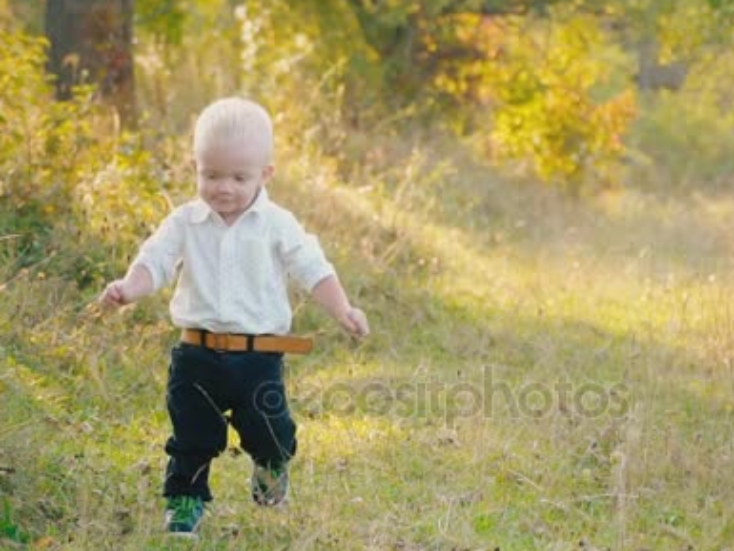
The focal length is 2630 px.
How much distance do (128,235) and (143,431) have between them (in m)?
3.40

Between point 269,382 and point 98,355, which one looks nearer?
point 269,382

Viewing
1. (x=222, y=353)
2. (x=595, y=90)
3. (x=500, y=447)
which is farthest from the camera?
(x=595, y=90)

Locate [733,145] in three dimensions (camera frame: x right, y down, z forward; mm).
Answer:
(5570, -1974, 39859)

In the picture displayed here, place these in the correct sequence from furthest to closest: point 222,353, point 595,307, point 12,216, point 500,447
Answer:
point 595,307, point 12,216, point 500,447, point 222,353

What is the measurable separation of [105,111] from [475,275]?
2.91 metres

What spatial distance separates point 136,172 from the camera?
49.4 ft

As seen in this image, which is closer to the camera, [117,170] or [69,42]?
[117,170]

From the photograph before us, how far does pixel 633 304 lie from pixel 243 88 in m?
4.94

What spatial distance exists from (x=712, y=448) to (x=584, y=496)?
1.23m

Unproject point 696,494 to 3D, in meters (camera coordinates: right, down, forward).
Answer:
(1.26, 0.84, 9.99)

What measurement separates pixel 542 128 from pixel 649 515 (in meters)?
16.9

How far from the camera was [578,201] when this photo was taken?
26.7 m

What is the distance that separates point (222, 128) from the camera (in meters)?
8.64

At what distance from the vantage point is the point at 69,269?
45.3ft

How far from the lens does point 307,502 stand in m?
9.54

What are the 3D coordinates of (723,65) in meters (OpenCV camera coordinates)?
(4.81, -2.83, 35.32)

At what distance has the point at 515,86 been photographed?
26829mm

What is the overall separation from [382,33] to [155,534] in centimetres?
1947

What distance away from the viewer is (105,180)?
14.7 metres

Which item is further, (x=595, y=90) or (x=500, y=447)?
(x=595, y=90)

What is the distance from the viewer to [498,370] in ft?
45.4

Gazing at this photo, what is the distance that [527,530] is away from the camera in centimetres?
945
